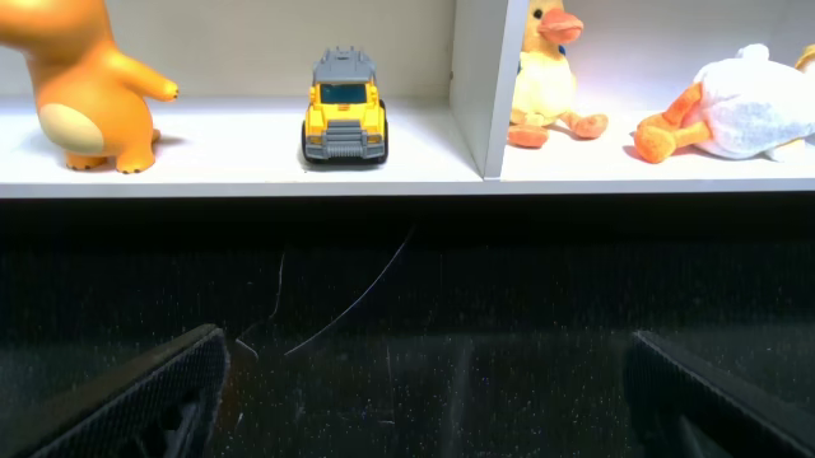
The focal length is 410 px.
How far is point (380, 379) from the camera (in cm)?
26.9
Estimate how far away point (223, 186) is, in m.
0.287
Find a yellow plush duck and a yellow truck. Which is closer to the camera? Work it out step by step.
Yellow plush duck: pixel (544, 82), depth: about 33.6 cm
Yellow truck: pixel (344, 135), depth: about 28.2 cm
Compare the depths: 28.2 < 33.6
Closer to the camera: yellow truck
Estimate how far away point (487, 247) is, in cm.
39.3
